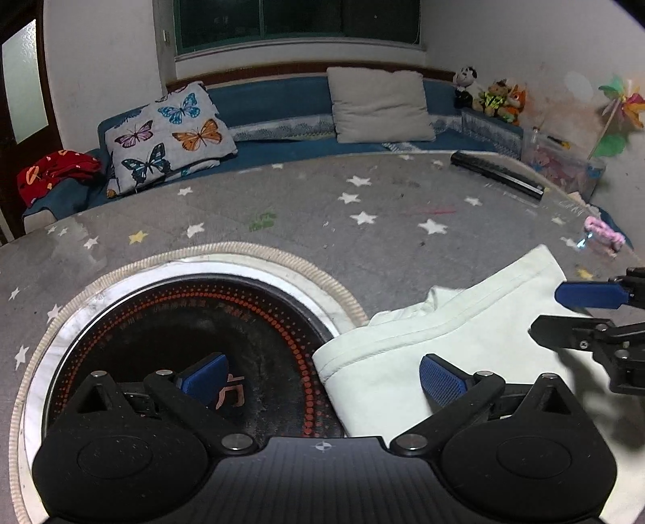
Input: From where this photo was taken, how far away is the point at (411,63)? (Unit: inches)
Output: Roughly 79.1 in.
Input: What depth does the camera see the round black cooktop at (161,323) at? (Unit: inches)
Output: Roughly 8.4 in.
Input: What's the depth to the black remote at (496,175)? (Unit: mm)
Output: Roughly 394 mm.
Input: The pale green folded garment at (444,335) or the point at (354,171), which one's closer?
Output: The pale green folded garment at (444,335).
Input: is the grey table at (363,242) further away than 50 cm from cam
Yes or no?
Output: No.
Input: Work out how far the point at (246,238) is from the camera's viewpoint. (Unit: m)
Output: Roughly 0.284 m.
